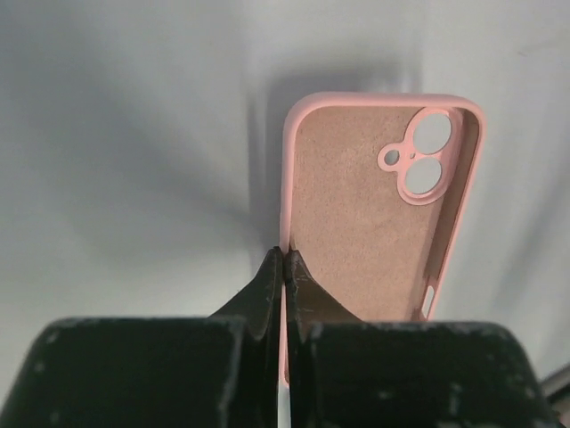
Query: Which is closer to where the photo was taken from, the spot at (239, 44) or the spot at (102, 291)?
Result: The spot at (239, 44).
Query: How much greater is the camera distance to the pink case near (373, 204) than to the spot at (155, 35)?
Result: 0.05 m.
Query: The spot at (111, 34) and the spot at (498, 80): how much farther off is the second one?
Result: 0.07 m.
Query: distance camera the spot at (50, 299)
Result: 0.13 m.
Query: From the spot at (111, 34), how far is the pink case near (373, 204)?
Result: 0.11 m.
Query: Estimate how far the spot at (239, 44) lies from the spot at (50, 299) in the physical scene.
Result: 0.11 m.
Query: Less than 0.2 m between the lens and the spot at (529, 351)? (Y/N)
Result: N.
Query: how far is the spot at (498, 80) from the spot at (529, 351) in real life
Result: 0.31 m.
